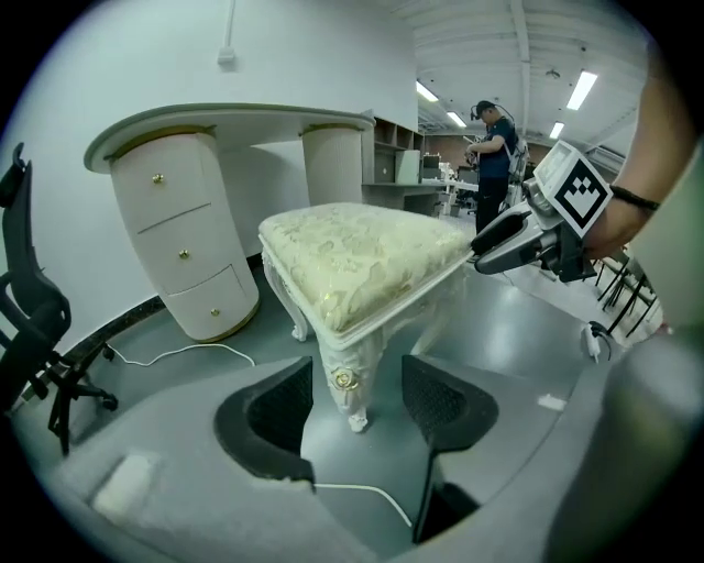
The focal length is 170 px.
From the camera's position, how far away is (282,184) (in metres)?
0.934

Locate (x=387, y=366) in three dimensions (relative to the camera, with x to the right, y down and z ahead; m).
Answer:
(0.106, 0.279, 0.487)

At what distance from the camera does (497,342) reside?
0.498 meters

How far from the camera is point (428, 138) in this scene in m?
4.545

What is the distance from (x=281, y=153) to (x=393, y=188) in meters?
0.830

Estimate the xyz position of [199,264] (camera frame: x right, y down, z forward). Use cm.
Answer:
(-50.2, -4.9, 42.2)

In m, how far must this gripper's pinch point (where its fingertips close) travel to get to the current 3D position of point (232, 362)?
0.623

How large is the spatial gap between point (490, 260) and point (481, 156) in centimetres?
178.9

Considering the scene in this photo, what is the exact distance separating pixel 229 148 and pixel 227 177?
158mm

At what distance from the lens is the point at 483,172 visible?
3.892 ft

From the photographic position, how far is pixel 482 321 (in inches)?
23.25

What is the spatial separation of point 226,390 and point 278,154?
119.8 cm

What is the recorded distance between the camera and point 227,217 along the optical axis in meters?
0.514

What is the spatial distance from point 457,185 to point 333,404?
402.1cm

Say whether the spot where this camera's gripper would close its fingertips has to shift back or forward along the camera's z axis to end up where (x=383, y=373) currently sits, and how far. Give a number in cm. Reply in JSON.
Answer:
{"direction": "forward", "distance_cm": 36.0}

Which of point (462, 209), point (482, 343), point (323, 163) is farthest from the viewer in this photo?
point (462, 209)

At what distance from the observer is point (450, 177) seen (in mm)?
3078

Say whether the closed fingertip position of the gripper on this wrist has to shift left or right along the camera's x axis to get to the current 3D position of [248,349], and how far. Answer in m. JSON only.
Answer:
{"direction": "left", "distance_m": 0.404}

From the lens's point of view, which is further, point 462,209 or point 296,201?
point 462,209

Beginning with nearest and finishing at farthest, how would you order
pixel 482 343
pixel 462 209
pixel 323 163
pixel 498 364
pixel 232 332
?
1. pixel 498 364
2. pixel 482 343
3. pixel 232 332
4. pixel 323 163
5. pixel 462 209

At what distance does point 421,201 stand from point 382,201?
0.508 meters

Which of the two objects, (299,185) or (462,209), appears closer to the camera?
(299,185)

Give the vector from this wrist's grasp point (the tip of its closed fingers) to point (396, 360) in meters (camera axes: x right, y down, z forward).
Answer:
(0.130, 0.212, 0.394)

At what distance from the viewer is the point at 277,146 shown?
0.796 m

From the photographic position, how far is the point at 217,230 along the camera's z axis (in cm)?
45.9

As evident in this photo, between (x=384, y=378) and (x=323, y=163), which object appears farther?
(x=323, y=163)

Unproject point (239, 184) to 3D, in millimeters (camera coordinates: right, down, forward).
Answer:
(-660, -547, 760)
